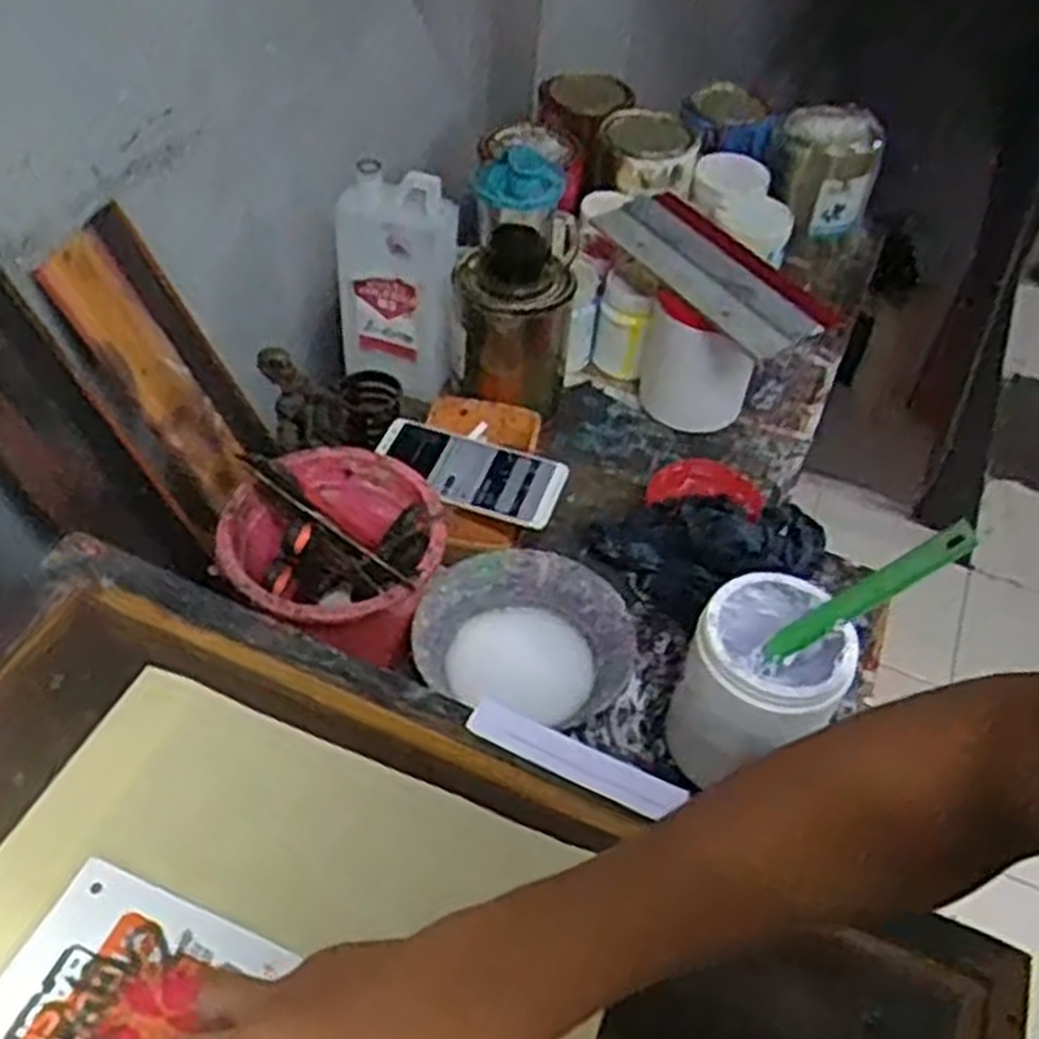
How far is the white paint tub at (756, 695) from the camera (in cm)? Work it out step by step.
Endpoints: (738, 576), (737, 769)
Actual size: about 13.1 cm
Apparent size = sqrt((738 - 737)^2 + (769 - 576)^2) = 193 px
Focal length: about 1000 px
Distance = focal length * actual size / apparent size = 1000 * 13.1 / 193 = 67.9 cm
